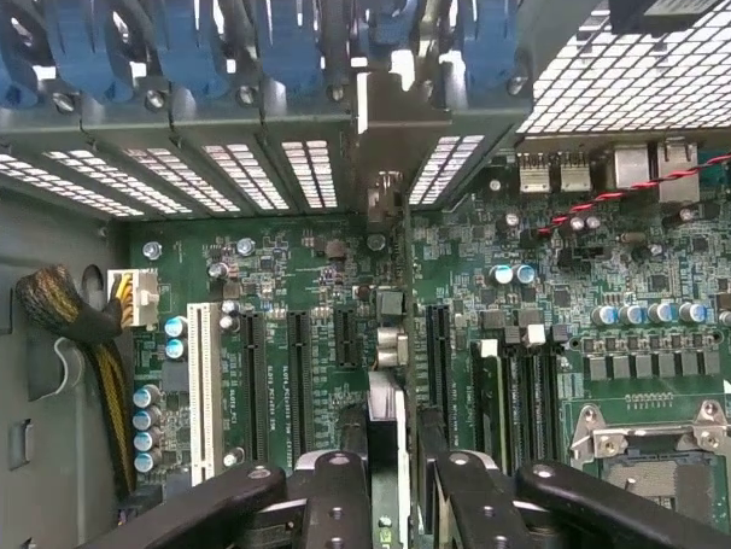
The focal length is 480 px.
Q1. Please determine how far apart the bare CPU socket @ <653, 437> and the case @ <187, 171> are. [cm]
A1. The straight-line distance between the bare CPU socket @ <653, 437> and the case @ <187, 171> is 21.9 centimetres.

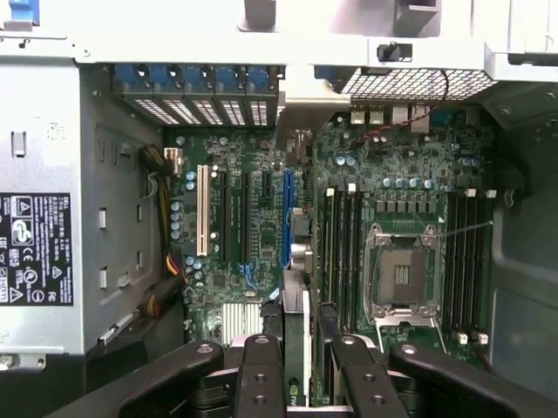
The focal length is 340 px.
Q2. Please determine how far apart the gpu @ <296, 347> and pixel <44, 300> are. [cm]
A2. The straight-line distance between the gpu @ <296, 347> and pixel <44, 300> is 15.3 centimetres.

